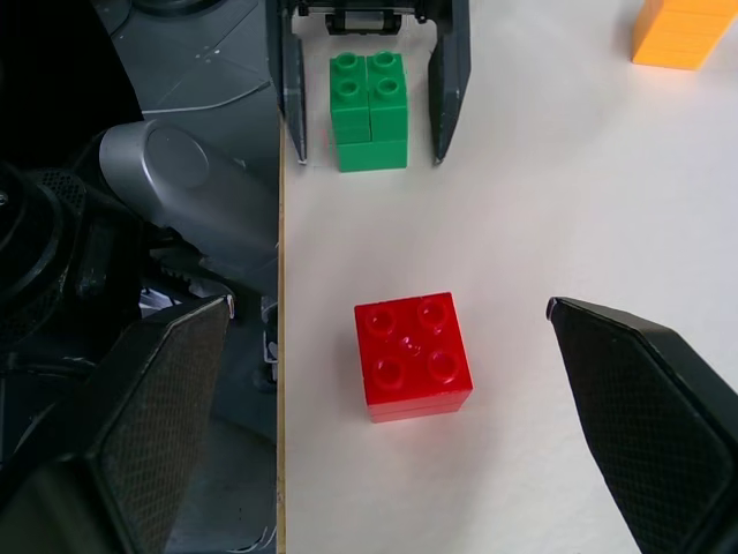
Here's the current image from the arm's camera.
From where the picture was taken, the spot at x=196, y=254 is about 0.42 meters away.
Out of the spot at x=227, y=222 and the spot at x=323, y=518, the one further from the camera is the spot at x=227, y=222.
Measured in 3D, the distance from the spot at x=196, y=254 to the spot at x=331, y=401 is 0.30 meters.
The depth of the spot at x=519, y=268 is 0.19 meters.
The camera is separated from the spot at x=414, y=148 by 0.22 meters.
